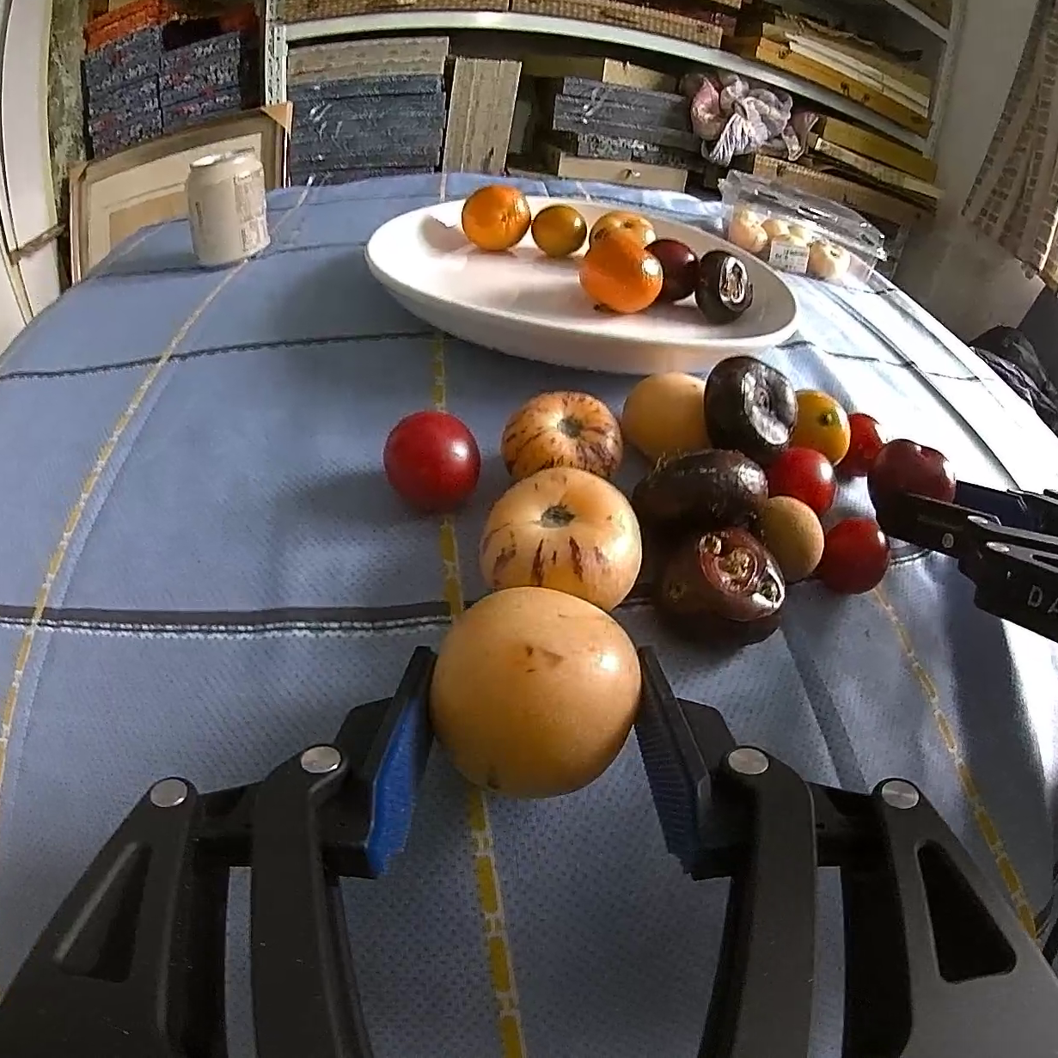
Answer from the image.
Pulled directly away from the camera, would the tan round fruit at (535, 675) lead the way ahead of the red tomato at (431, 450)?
No

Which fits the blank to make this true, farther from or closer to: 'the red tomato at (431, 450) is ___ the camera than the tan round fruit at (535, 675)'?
Farther from

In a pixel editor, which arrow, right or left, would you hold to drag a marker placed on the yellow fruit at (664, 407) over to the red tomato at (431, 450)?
Left

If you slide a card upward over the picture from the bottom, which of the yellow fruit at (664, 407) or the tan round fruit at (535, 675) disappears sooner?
The tan round fruit

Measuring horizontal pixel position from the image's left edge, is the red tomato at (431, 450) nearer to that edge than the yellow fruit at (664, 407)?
Yes

